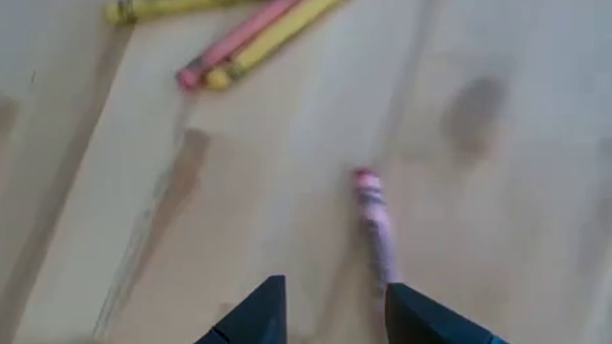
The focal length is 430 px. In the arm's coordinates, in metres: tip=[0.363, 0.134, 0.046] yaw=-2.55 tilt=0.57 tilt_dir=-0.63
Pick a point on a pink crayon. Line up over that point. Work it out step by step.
Pink crayon: pixel (222, 49)
Spot straight below the gripper: (365, 298)
Error right in the picture ≈ -0.058 m
Error up in the picture ≈ 0.105 m
Picture right, in the arm's axes = (cos(yaw), sin(yaw)) = (cos(-2.55), sin(-2.55)) = (-0.830, -0.558)
Picture up, in the arm's axes = (-sin(yaw), cos(yaw)) = (0.558, -0.830)
Move = error right * picture right + error up * picture up = -0.058 * (-0.830, -0.558) + 0.105 * (0.558, -0.830) = (0.107, -0.055) m
New position = tip + move = (0.363, 0.134) + (0.107, -0.055) = (0.470, 0.079) m
Length of the move = sqrt(0.107^2 + (-0.055)^2) = 0.120 m
Already lined up (within 0.02 m)? 0.120 >= 0.02, so no
